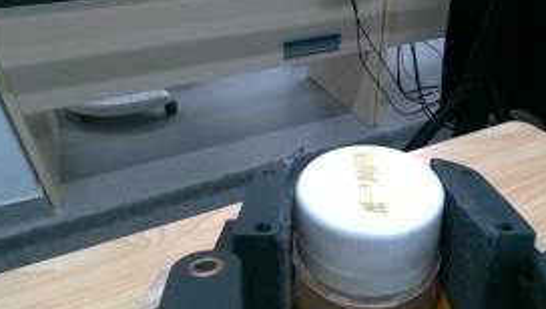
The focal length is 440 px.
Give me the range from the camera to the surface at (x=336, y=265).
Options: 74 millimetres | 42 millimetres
74 millimetres
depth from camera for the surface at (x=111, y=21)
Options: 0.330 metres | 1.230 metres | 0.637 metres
1.230 metres
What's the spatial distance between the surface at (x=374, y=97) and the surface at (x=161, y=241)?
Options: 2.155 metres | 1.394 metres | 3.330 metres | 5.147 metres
1.394 metres
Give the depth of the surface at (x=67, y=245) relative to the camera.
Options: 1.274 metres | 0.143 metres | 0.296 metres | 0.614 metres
1.274 metres
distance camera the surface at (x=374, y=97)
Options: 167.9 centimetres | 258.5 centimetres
167.9 centimetres
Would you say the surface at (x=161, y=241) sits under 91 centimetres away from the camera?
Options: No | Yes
Yes
